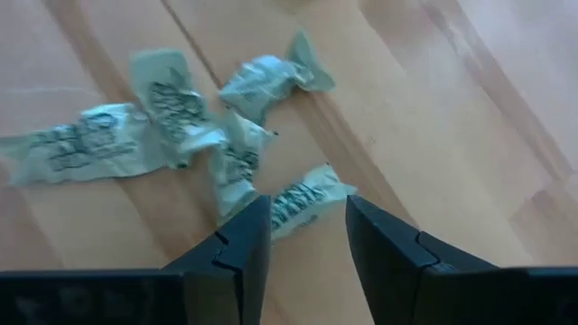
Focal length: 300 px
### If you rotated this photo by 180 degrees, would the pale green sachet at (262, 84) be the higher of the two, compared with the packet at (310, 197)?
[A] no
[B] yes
A

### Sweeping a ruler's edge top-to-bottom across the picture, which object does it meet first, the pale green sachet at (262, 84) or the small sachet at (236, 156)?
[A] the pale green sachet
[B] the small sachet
A

